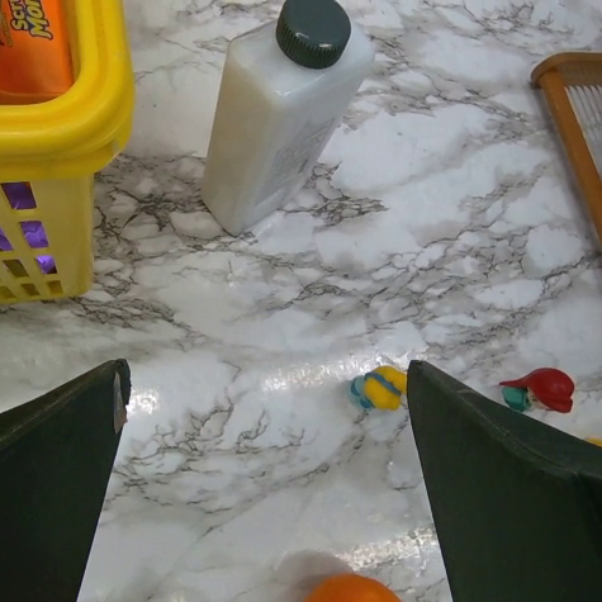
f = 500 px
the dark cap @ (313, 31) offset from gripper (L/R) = 1.9 cm to the right.
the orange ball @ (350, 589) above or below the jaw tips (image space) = Below.
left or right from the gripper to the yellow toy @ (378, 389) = Right.
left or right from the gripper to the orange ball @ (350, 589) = Right.
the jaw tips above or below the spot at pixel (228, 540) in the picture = Above.
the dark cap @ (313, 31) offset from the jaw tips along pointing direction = 17.3 cm.
